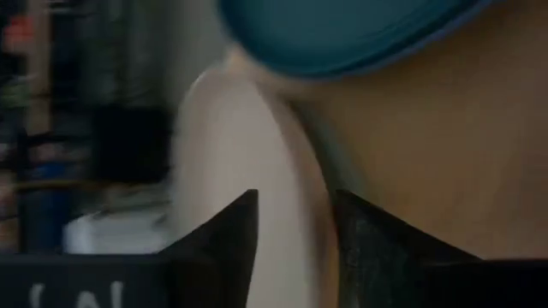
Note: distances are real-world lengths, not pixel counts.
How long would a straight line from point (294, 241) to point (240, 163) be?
0.068 meters
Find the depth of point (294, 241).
0.165 meters
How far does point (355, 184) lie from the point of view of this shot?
0.152 meters
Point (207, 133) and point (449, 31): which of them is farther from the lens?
point (207, 133)
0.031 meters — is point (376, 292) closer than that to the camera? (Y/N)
N
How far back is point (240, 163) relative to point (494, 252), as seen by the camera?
0.089 meters
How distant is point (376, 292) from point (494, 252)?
0.072 meters
